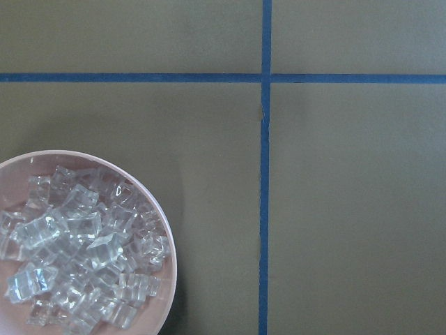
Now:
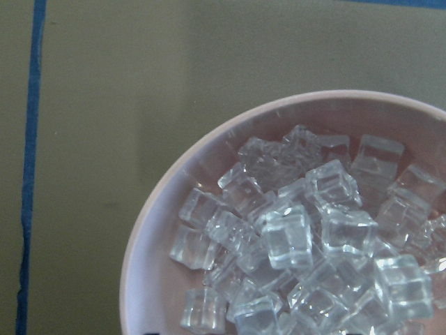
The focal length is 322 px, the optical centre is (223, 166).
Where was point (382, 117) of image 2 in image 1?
[82, 160]
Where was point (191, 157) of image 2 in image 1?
out of view
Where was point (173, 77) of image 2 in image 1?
[3, 139]
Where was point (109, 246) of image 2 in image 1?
out of view
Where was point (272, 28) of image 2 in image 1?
[63, 103]
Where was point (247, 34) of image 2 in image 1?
[47, 107]
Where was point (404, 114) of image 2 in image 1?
[82, 158]
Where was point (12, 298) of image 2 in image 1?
out of view
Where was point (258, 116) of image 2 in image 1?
[4, 168]
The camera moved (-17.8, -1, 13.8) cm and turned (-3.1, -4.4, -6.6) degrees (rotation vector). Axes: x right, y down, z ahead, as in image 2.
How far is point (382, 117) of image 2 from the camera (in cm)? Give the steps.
Same point in image 1: (82, 160)
Lens distortion: small
With the camera's turn undone = (82, 160) rotated by (3.1, 4.4, 6.6) degrees = (113, 129)
Parallax in x = 113 - 382 = -269 px
Pixels from centre = 113 - 223 = -110 px
Depth = (focal length * move right - pixels from centre * move ahead) / parallax = (322 * (-17.8) - (-110) * 13.8) / (-269) = (-5731.6 - (-1518)) / (-269) = -4213.6 / (-269) = 15.7 cm
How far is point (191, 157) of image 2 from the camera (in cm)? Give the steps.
Same point in image 1: out of view, so can't triangulate
Depth ≈ 14.7 cm
